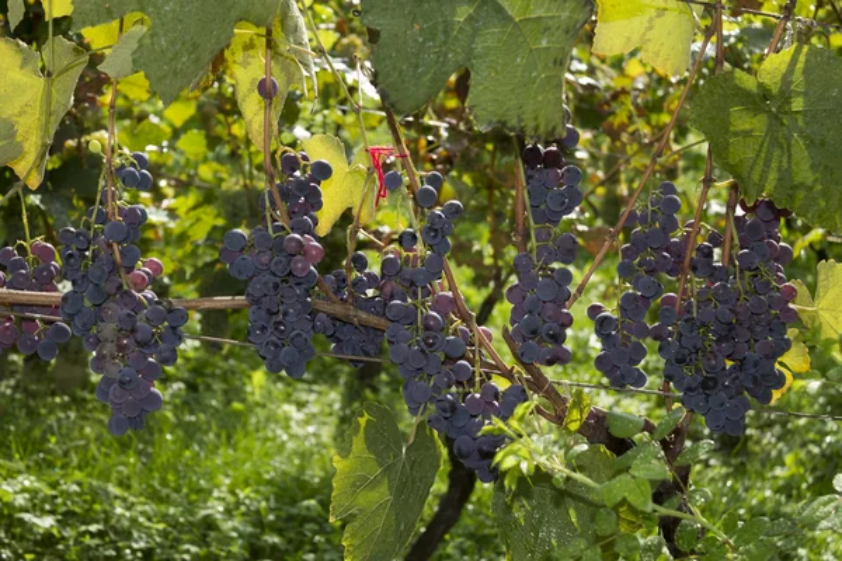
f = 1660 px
Question: Give me the direct distance from the grape stem seen at [646, 173] to pixel [519, 306]. Report lengths in metres. Format: JSON
Answer: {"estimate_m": 0.14}

Question: Tell me how far into the scene the sunlit leaf seen at [341, 181] sits, measured from the camera. Report lengths in metres. Format: JSON
Answer: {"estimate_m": 1.30}

Question: Determine the distance from the sunlit leaf seen at [341, 181] to the green leaf seen at [254, 70]. Report lengths in metres. Format: JSON
Answer: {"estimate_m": 0.11}

Question: Give an estimate of the distance between pixel [482, 406] and pixel [437, 310]. Report lengths in metres. Format: JSON
Answer: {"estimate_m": 0.08}

Question: the depth at the grape stem seen at [646, 173] (metres)? Format: JSON
Answer: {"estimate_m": 1.22}

